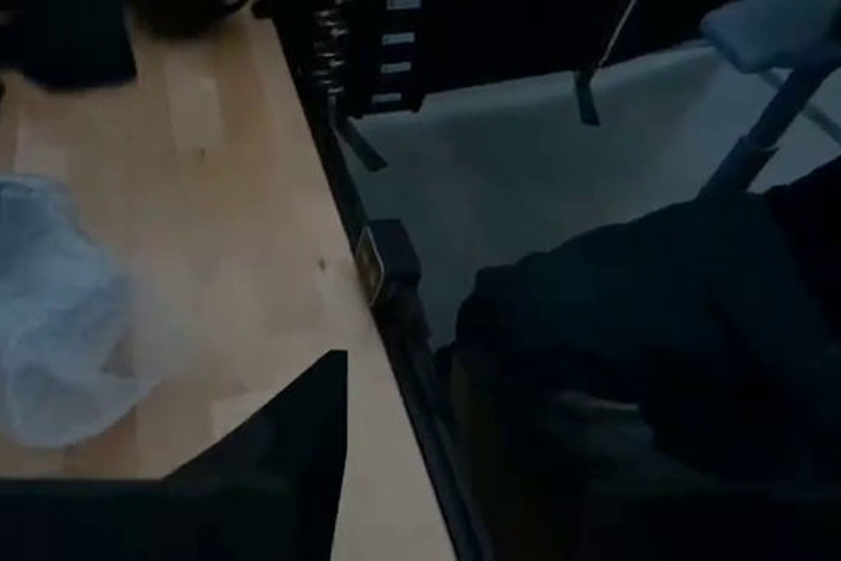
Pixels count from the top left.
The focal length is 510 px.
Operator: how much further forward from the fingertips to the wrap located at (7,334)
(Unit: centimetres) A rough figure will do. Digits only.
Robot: 11
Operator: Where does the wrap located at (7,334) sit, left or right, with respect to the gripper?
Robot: left
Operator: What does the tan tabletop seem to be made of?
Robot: Light wood
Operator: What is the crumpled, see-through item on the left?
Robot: It looks like a clear plastic bag or wrap.
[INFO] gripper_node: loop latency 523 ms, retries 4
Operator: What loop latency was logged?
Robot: The logged loop latency was 523 ms.
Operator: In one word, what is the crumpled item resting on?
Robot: Table
